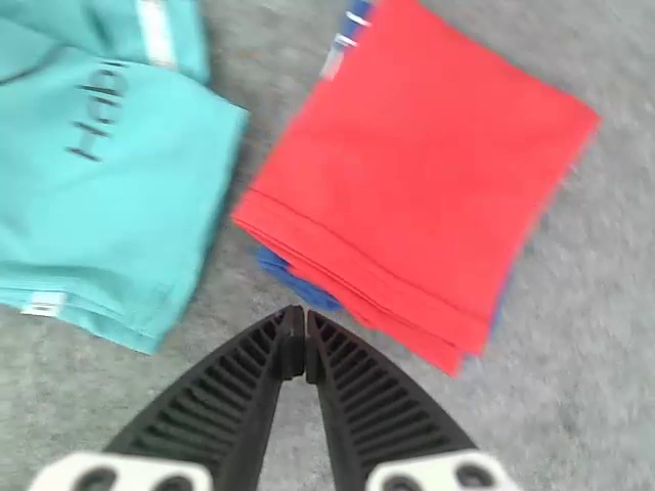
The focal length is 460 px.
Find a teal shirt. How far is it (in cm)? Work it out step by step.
Position in the image: (119, 147)
Endpoints: (54, 290), (127, 61)
Size in pixels = sqrt((127 - 54)^2 + (290 - 61)^2) = 240 px
Physical size ≈ 12.6 cm
Distance = focal length * physical size / size in pixels = 460 * 12.6 / 240 = 24.1 cm
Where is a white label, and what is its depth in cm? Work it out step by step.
Position in the image: (160, 35)
Endpoints: (143, 36), (169, 32)
Size in pixels = sqrt((169 - 143)^2 + (36 - 32)^2) = 26 px
Physical size ≈ 1.4 cm
Distance = focal length * physical size / size in pixels = 460 * 1.4 / 26 = 24.8 cm
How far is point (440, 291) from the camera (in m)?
0.231
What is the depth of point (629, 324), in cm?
32.6
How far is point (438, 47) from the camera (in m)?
0.249
